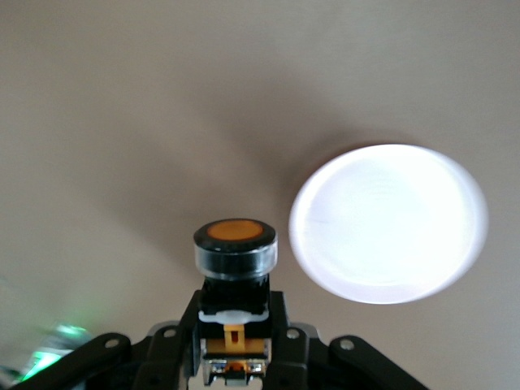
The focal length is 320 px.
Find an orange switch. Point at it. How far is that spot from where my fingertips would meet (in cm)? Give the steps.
Where the fingertips would meet: pixel (241, 310), depth ≈ 16.4 cm
Orange switch: pixel (234, 272), depth ≈ 11.9 cm
Forward = object depth - fingertip depth = 11.9 - 16.4 = -4.5 cm
Right of the fingertips ≈ 0.0 cm
Down from the fingertips ≈ -3.1 cm
Total distance = √(forward² + right² + down²) = √((-4.5)² + 0.0² + (-3.1)²) = 5.5 cm
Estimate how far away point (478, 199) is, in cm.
29.6
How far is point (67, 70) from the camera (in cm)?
33.1
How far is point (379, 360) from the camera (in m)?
0.101
